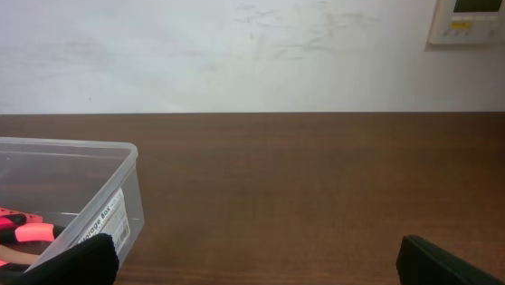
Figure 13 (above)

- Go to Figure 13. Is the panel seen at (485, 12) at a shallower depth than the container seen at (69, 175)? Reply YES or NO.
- NO.
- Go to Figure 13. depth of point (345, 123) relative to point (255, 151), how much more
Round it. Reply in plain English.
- Just about 9 centimeters.
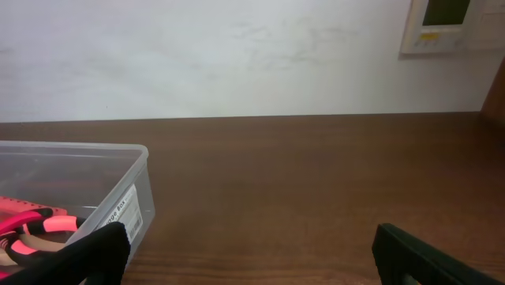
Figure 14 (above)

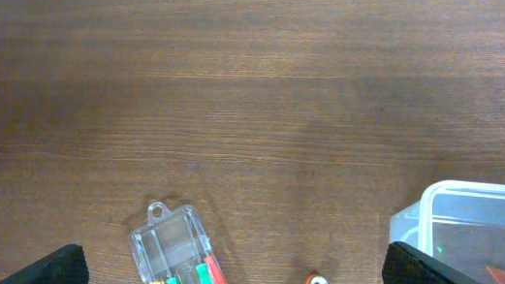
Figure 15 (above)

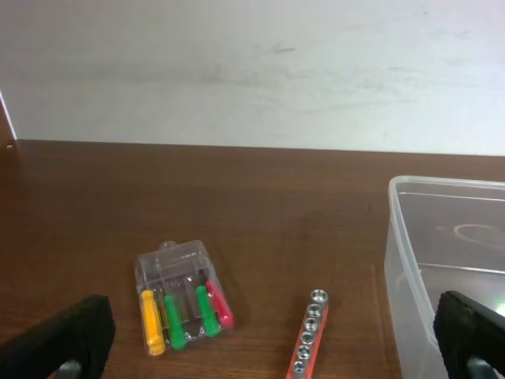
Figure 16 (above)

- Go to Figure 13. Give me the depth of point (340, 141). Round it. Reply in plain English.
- Approximately 52 centimeters.
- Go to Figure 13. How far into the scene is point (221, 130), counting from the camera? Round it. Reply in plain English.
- 56 centimeters or so.
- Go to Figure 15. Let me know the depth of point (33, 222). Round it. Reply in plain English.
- Looks like 33 centimeters.
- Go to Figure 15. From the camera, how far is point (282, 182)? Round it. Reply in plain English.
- Maybe 33 centimeters.
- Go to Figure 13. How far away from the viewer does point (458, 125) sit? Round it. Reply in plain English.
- Somewhere near 57 centimeters.
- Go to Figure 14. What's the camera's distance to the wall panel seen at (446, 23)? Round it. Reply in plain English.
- Roughly 53 centimeters from the viewpoint.
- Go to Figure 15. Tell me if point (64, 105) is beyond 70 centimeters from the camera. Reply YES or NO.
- NO.
